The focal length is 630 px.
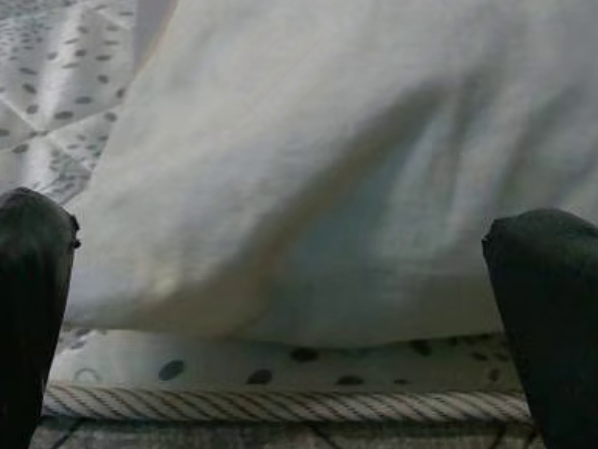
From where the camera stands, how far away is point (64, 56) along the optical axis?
12.62 inches

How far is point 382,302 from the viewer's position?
16.9 cm

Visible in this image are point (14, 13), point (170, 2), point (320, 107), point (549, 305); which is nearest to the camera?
point (549, 305)

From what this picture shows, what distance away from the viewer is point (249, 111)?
0.497 ft

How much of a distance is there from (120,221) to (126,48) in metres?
0.21

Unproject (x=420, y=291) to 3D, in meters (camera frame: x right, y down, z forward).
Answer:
(0.031, 0.017, 0.166)

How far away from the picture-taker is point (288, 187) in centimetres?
14.5

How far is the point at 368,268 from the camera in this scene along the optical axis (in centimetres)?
16.0

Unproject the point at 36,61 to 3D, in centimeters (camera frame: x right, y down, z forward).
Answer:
(-13.6, -8.5, 31.3)

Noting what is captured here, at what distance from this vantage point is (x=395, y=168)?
14.8 centimetres

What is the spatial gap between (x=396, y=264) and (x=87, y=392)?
0.319ft

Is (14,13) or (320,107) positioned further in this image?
(14,13)

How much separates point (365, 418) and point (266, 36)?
0.12 meters

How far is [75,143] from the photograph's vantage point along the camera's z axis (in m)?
0.27

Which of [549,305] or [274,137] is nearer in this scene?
[549,305]

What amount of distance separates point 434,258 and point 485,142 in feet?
0.10

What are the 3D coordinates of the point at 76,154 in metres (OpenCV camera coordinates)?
(-0.095, -0.030, 0.263)

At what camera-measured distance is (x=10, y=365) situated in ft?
0.24

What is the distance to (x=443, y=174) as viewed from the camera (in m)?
0.15

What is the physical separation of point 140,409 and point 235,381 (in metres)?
0.03

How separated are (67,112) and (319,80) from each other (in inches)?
7.04

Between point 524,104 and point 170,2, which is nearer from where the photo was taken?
point 524,104

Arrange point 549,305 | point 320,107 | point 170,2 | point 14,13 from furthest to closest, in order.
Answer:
point 14,13 > point 170,2 > point 320,107 > point 549,305
